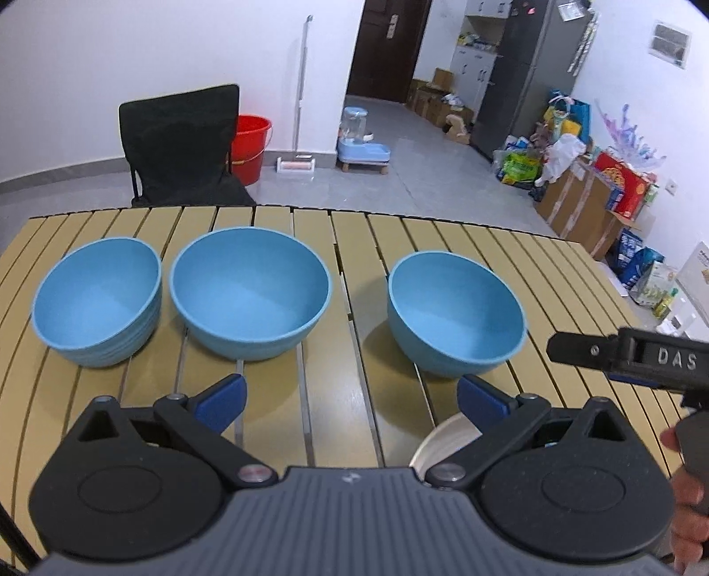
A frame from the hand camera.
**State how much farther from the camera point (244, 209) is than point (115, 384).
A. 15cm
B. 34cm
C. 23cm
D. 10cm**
C. 23cm

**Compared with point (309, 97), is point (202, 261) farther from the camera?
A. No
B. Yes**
A. No

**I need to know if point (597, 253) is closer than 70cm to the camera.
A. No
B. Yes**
A. No

